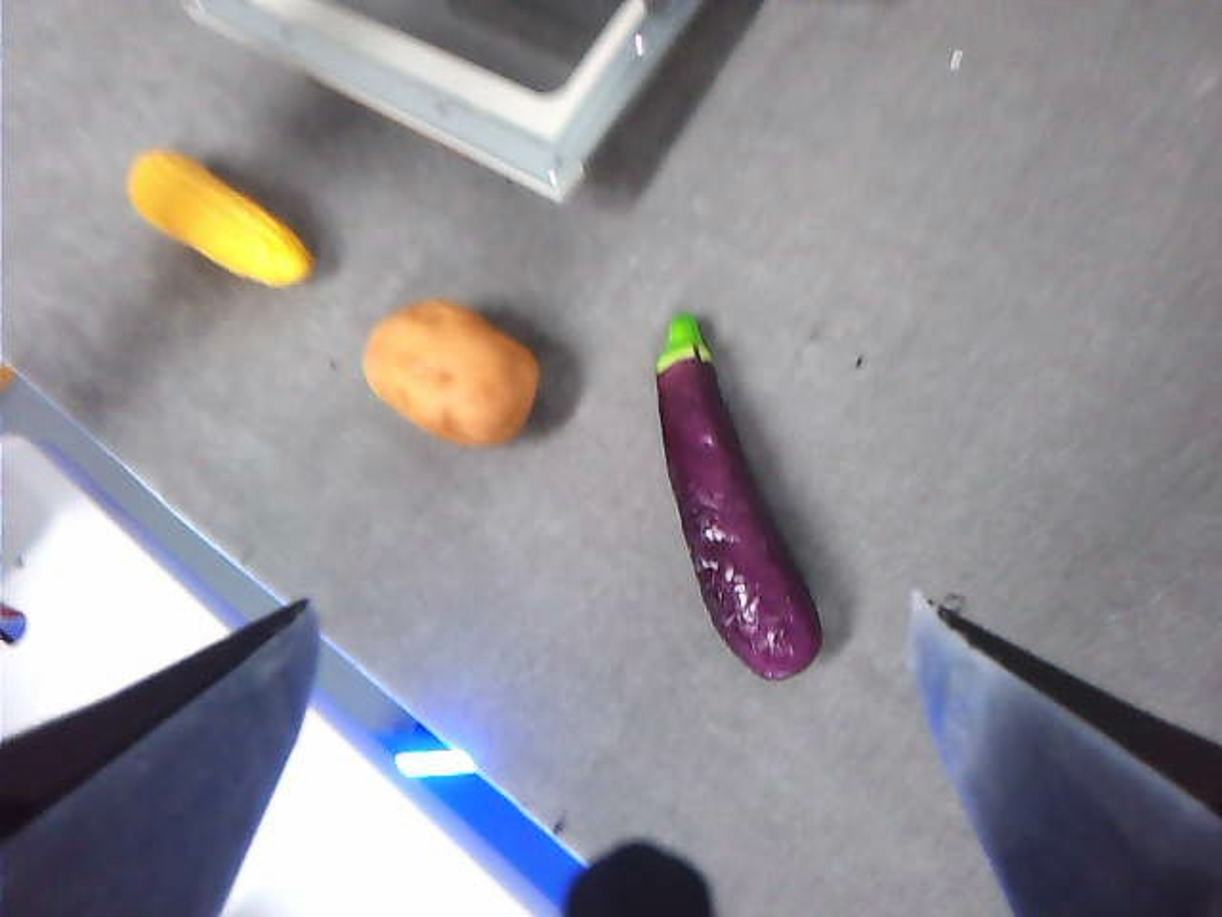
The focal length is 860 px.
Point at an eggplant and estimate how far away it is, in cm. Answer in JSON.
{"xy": [753, 587], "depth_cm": 34.9}
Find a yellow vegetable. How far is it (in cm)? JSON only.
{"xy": [176, 191], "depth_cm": 48.2}
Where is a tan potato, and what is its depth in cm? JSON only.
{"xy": [443, 363], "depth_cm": 39.0}
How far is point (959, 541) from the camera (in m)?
0.364
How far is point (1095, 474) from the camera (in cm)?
35.4
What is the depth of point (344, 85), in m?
0.469
